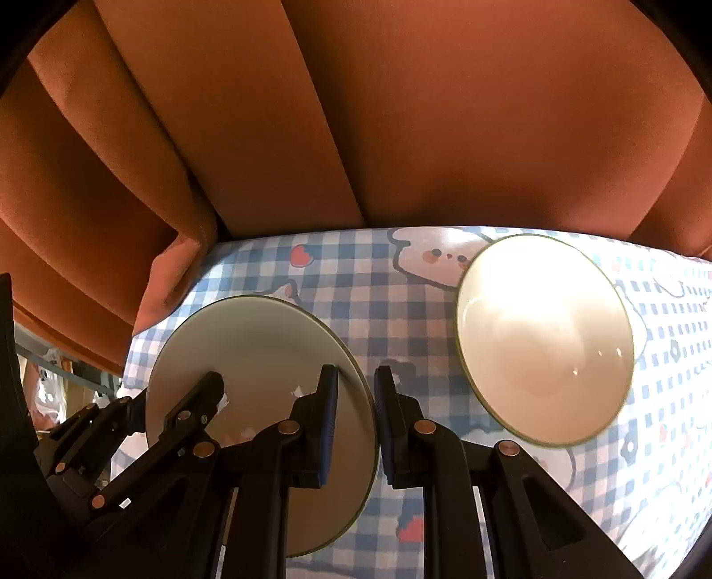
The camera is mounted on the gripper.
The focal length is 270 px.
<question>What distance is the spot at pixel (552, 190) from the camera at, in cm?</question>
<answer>about 17.7 cm</answer>
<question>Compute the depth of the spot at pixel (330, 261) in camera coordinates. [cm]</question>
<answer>about 23.3 cm</answer>
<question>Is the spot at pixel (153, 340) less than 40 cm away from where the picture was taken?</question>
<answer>yes</answer>
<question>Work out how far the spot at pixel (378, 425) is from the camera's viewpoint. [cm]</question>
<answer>about 9.4 cm</answer>
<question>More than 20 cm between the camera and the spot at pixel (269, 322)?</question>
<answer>no</answer>
